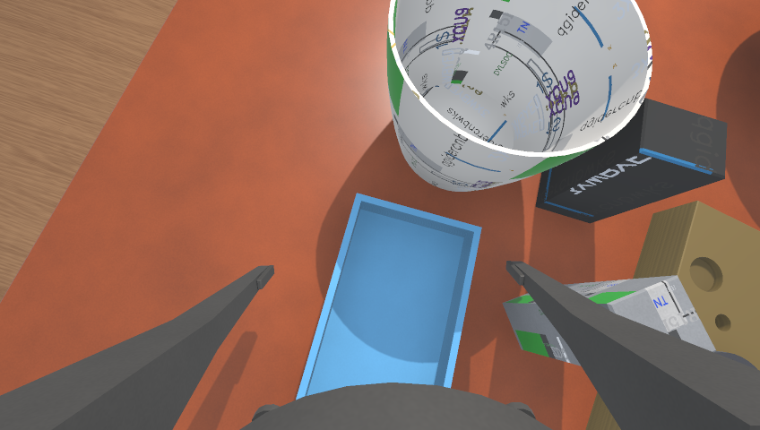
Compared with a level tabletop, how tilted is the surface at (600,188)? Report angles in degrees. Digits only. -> 90
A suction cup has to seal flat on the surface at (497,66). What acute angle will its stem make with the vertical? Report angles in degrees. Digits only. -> 77
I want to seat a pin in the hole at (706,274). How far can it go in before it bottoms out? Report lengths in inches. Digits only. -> 0.2
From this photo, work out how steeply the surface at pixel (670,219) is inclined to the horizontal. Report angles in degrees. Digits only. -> 90
